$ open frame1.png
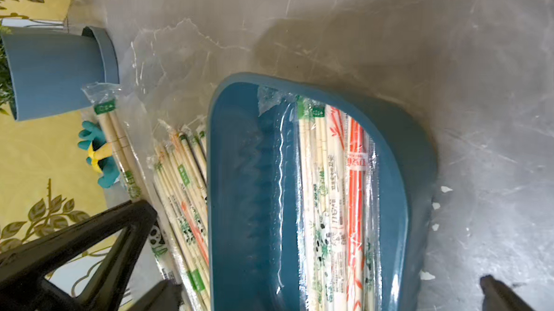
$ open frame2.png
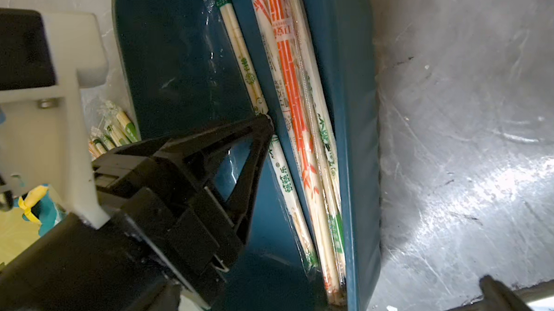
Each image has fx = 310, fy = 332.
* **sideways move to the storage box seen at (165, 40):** Left: 10 cm
